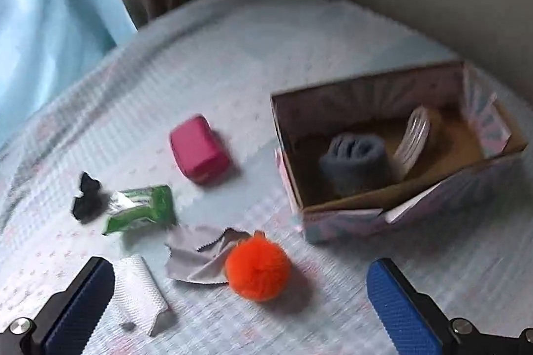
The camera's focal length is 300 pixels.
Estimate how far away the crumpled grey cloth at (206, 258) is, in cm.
39.7
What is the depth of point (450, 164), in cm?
34.1
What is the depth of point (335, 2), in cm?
61.9
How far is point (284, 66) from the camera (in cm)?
53.0
